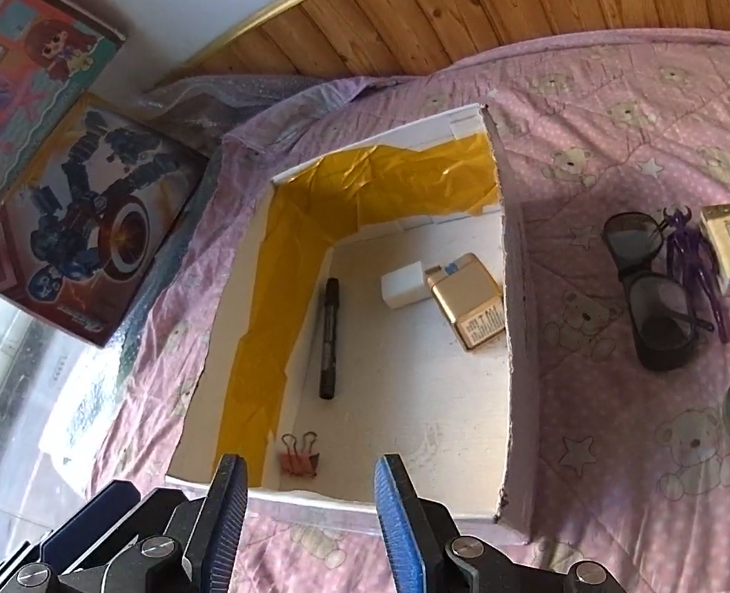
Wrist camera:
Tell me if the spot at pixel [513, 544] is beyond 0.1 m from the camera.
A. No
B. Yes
B.
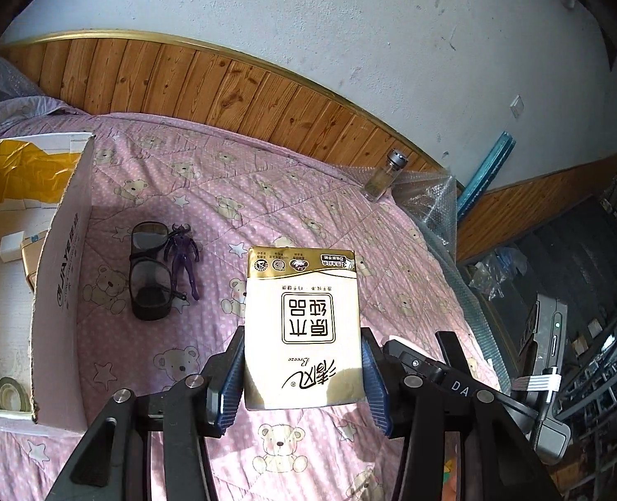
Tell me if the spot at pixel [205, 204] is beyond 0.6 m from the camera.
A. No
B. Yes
A.
